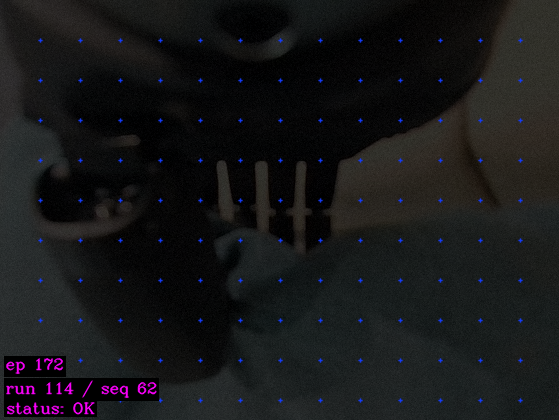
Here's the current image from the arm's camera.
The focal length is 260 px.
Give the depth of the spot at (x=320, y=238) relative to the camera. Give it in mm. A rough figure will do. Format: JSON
{"value_mm": 113}

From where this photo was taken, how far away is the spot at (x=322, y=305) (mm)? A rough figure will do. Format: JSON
{"value_mm": 91}

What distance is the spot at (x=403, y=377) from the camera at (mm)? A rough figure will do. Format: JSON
{"value_mm": 85}

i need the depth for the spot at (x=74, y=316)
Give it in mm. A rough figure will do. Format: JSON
{"value_mm": 95}

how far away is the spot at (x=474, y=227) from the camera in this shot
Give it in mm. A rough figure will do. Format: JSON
{"value_mm": 98}

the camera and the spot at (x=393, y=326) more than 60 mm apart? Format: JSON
{"value": true}

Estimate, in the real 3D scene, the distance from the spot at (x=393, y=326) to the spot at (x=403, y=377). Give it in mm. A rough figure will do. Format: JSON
{"value_mm": 15}

